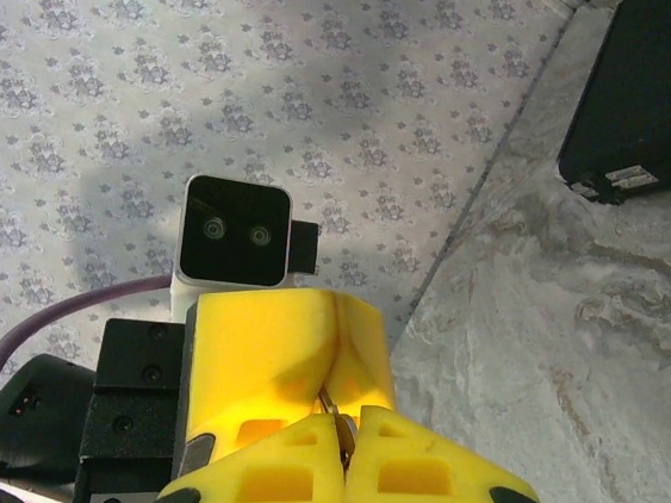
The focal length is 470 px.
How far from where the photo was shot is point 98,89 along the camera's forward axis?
2.052 ft

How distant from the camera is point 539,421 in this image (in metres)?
0.371

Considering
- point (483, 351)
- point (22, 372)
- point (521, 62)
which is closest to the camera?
point (22, 372)

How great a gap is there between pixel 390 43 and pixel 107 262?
1.687ft

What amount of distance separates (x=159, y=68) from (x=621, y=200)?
1.897 feet

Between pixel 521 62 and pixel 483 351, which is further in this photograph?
pixel 521 62

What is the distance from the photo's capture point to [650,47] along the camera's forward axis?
37.1 centimetres

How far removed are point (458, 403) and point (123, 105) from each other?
569mm

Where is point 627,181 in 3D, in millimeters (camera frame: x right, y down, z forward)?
(231, -55, 365)

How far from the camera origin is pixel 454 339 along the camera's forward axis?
21.65 inches

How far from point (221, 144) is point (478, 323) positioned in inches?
16.60

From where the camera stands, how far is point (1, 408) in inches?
7.47

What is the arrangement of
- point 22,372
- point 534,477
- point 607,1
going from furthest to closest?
point 607,1 → point 534,477 → point 22,372

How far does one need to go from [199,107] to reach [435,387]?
484mm

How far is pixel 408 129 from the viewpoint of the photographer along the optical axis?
70.6cm

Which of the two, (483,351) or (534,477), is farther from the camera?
(483,351)

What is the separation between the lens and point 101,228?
64.7 cm

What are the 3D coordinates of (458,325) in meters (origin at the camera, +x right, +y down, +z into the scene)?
(0.148, 0.090, 0.557)

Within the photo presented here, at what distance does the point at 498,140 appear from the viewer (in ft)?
2.410

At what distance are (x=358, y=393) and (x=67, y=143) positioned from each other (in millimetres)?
664

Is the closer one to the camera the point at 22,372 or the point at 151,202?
the point at 22,372

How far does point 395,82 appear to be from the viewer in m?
0.694

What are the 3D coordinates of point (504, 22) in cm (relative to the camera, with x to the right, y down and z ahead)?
(25.9, -35.1, 71.1)
